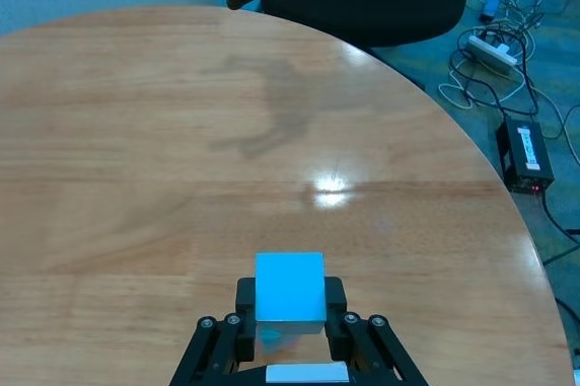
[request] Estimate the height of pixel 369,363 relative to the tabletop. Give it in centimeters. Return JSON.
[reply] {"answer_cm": 12.3}
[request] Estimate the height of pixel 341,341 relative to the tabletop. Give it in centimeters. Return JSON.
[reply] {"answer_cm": 10.6}
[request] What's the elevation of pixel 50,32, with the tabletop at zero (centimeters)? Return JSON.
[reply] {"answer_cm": 0.0}
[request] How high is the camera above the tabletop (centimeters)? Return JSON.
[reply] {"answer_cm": 25.7}
